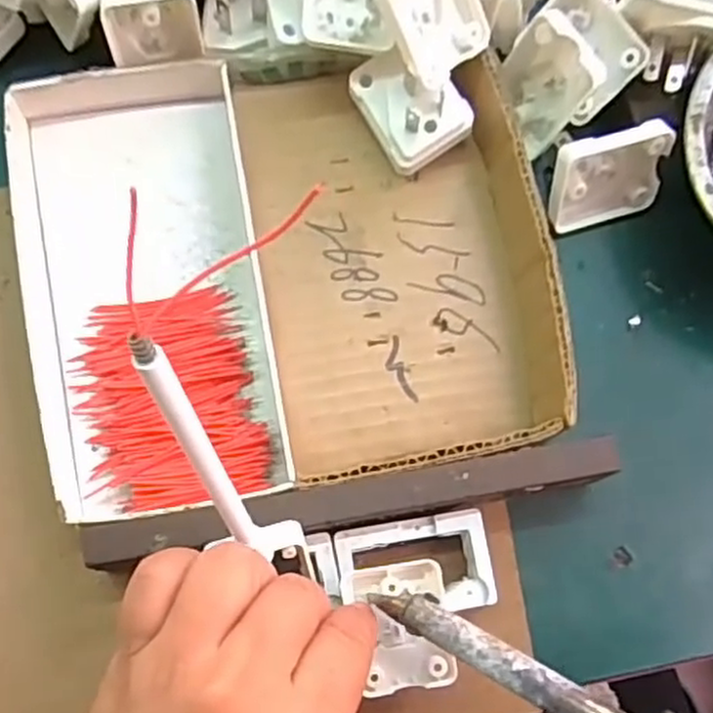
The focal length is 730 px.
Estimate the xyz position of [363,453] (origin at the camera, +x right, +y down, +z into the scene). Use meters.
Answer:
(0.003, 0.042, 0.305)

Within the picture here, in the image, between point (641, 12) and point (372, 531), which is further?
point (641, 12)

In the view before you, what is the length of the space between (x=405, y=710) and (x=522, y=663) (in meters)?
0.082

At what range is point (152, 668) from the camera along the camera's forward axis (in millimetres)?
196

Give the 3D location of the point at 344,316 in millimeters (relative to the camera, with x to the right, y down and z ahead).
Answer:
(-6, -14, 325)

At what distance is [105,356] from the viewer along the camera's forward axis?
0.311m

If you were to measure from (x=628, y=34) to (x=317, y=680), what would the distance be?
11.53 inches

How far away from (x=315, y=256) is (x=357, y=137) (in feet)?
0.190

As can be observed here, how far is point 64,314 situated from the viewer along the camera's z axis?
31.6 cm

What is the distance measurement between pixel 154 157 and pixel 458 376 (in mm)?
165

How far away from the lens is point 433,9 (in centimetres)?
33.1

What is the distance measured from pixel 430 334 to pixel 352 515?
3.59 inches

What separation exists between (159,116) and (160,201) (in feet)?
0.123

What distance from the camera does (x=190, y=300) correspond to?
0.325m

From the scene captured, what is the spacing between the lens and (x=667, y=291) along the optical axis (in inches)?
13.75

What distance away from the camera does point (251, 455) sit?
11.71 inches

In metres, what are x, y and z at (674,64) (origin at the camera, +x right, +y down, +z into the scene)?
(0.138, -0.122, 0.358)

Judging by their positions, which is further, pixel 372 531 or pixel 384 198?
pixel 384 198

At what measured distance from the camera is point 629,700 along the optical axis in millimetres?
740

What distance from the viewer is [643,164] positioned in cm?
34.7
